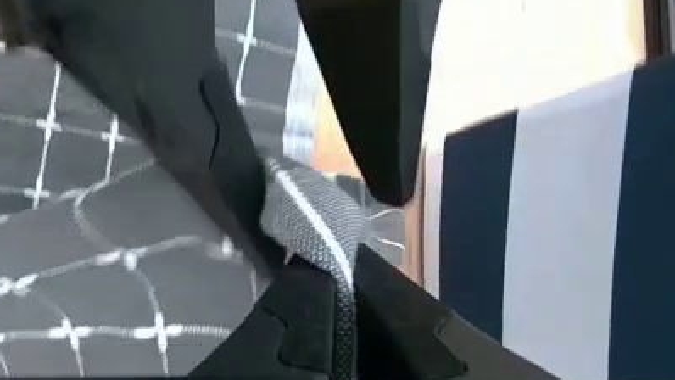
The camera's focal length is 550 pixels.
1. Estimate depth: the surface at [224, 158]. Answer in a sentence.
I'd estimate 8.9 cm.
2. How far is it from the surface at [380, 345] over to the surface at [211, 102]? Tell me briefly.
Looks like 4.4 cm.
3. camera to the surface at [16, 212] distance pls
Answer in a sentence.
The depth is 23.9 cm.
4. Report the depth value at the surface at [211, 102]. Tell me briefly.
8.5 cm from the camera.
5. Which is further off, the surface at [21, 268] or the surface at [406, 180]? Tell me briefly.
Farther: the surface at [21, 268]
6. How far back from the surface at [380, 345] is the surface at [353, 83] along the optical axis? Answer in a sentence.
That's about 4.4 cm.
7. Compute the norm of the vector from the surface at [406, 180] to the surface at [21, 268]. Tell me briefly.
Roughly 20.3 cm in a straight line.
